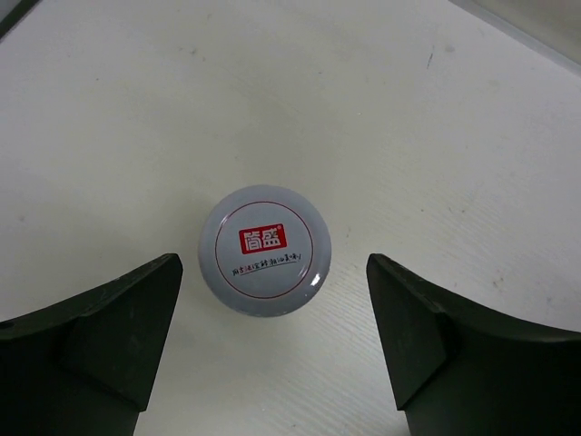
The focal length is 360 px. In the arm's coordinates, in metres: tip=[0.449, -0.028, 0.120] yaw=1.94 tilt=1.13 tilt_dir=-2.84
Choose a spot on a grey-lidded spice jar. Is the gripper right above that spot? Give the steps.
Grey-lidded spice jar: at (265, 250)
Spot straight below the gripper: (270, 265)
Error right in the image ≈ -0.003 m
Error up in the image ≈ 0.006 m
Image right, in the arm's axes = (cos(yaw), sin(yaw)) = (cos(1.94), sin(1.94)) = (-0.361, 0.933)
Image up, in the arm's axes = (-sin(yaw), cos(yaw)) = (-0.933, -0.361)
Move = error right × image right + error up × image up = -0.003 × (-0.361, 0.933) + 0.006 × (-0.933, -0.361) = (-0.005, -0.005) m
New position = tip + move = (0.449, -0.028) + (-0.005, -0.005) = (0.444, -0.033) m
Length of the move = √((-0.005)² + (-0.005)²) = 0.007 m
Lined up (within 0.02 m)? 0.007 < 0.02, so yes
